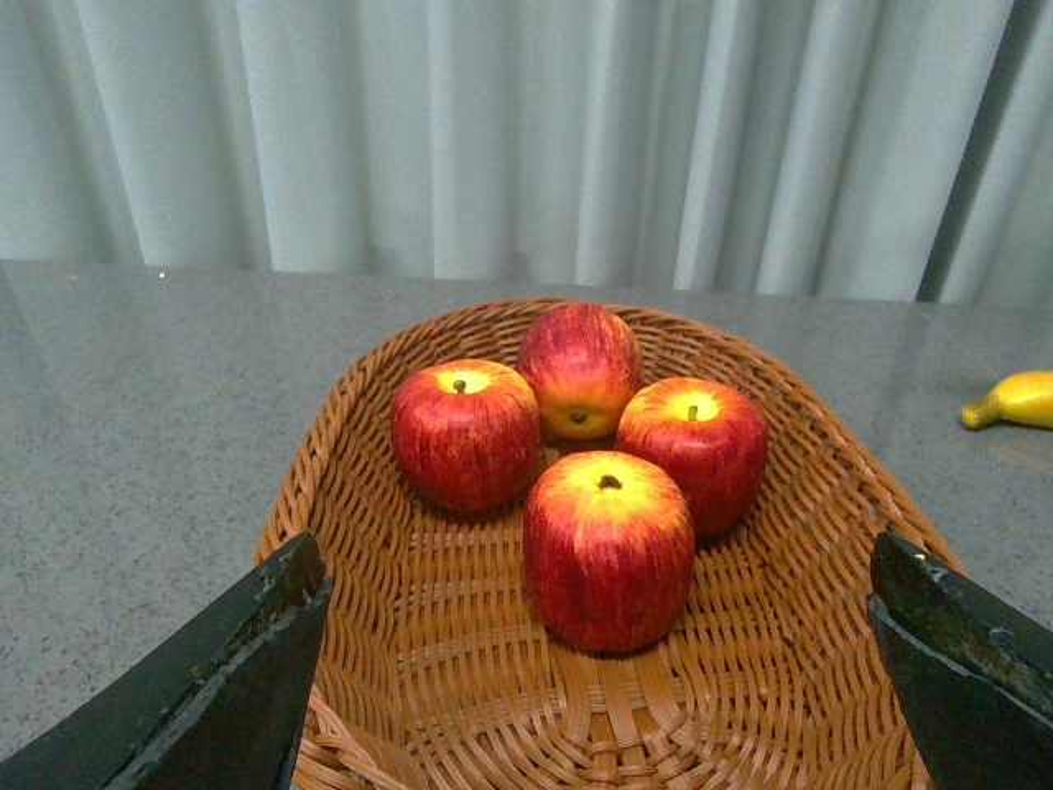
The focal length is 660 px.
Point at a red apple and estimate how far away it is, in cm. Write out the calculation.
Pixel: (700, 428)
Edge pixels: (648, 386), (753, 499)
Size in pixels = sqrt((753 - 648)^2 + (499 - 386)^2) = 154 px
Actual size: about 6.9 cm
Distance = focal length * actual size / size in pixels = 660 * 6.9 / 154 = 29.6 cm
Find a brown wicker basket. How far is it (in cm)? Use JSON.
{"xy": [445, 687], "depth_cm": 23.8}
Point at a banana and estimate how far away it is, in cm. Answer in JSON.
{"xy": [1022, 399], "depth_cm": 42.6}
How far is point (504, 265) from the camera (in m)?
0.669
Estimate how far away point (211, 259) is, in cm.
68.3
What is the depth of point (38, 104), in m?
0.606
